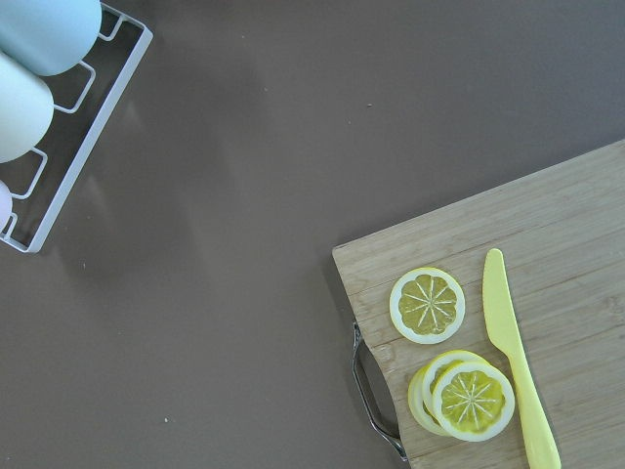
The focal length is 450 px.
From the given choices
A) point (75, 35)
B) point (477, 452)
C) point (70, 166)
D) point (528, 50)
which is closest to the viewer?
point (75, 35)

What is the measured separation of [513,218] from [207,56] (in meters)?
0.295

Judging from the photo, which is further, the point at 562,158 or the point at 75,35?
the point at 562,158

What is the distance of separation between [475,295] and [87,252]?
33.4cm

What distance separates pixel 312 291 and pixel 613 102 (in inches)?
11.40

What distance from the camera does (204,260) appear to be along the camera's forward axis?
39.5 cm

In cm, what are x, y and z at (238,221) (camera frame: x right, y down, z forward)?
(-6.4, -1.4, 39.4)

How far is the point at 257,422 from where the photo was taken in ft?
1.252

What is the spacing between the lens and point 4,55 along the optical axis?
0.283 metres

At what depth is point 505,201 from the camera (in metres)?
0.358

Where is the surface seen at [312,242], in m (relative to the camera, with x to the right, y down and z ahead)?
(-0.001, 0.005, 0.386)

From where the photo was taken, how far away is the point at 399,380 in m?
0.358

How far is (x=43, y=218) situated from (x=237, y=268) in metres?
0.183

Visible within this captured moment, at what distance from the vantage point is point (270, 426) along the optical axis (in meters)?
0.380

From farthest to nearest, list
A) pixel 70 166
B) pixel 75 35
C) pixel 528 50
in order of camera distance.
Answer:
pixel 70 166 > pixel 528 50 > pixel 75 35

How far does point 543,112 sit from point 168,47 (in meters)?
0.329

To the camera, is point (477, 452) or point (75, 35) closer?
point (75, 35)

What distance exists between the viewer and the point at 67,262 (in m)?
0.408

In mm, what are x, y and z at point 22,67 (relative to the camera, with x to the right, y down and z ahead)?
(-195, -114, 304)

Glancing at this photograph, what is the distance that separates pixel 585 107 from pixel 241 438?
1.289 ft

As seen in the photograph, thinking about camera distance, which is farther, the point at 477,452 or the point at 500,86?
the point at 500,86

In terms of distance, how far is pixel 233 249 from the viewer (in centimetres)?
39.3

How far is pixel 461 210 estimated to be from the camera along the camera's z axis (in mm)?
361
